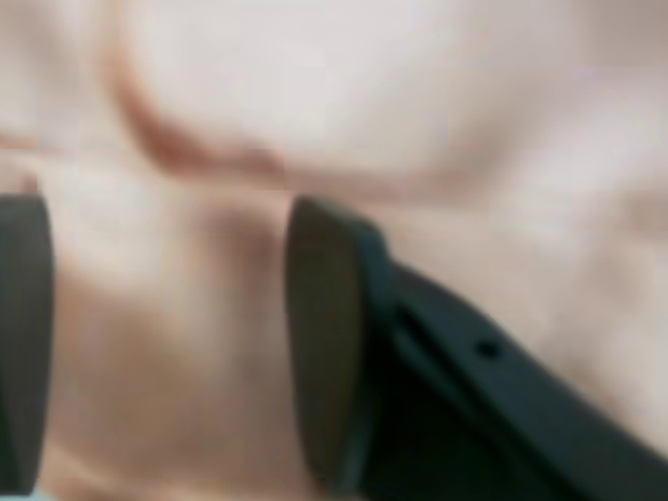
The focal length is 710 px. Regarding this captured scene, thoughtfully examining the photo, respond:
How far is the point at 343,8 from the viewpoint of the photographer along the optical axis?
0.504 feet

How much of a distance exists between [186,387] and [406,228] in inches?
2.34

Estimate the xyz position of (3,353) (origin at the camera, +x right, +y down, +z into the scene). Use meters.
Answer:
(-0.042, 0.013, 0.082)

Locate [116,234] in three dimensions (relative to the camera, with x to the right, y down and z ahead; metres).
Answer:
(-0.050, -0.004, 0.158)

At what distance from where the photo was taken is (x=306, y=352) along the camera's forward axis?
0.366ft

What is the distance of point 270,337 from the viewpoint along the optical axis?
0.16 metres

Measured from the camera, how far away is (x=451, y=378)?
8.3cm

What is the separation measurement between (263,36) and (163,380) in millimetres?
79

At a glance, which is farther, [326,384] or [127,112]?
[127,112]

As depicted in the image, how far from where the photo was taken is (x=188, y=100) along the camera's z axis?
0.16 meters

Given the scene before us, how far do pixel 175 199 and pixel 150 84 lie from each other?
0.03 meters

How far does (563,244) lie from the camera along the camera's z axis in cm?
15.3

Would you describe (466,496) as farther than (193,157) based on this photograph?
No

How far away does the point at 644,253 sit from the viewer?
15.2 centimetres

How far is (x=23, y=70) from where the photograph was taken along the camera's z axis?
159mm

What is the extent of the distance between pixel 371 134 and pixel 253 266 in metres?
0.04

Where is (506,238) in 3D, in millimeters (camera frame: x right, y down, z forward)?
(33, -2, 154)

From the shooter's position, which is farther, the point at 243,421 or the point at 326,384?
the point at 243,421

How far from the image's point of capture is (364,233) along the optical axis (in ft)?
0.32

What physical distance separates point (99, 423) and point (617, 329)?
0.366ft

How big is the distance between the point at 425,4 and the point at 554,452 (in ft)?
0.35
